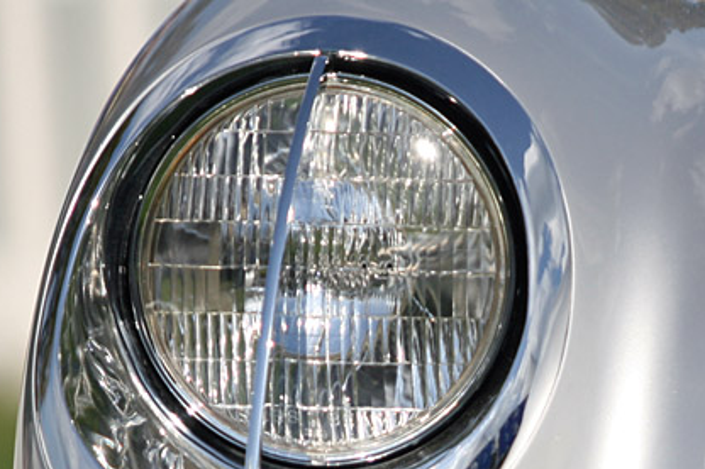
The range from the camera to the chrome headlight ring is 1.28 metres.
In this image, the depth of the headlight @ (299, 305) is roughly 1.29 metres.
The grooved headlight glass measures 0.18 metres across.
